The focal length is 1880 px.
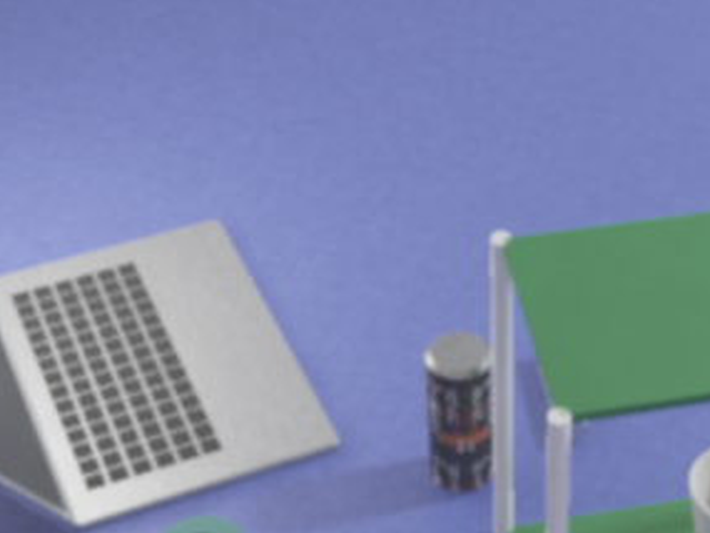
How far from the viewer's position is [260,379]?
5.320 ft

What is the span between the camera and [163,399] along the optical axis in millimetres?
1609

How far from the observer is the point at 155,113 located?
6.414 ft

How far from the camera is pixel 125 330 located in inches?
66.13

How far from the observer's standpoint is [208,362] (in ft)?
5.389

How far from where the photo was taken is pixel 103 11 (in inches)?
83.07

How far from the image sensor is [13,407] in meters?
1.576

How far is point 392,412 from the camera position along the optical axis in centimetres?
159.8

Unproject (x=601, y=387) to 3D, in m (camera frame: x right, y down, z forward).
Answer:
(0.154, 0.076, 1.171)

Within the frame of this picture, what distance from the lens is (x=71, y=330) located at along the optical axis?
1.685m
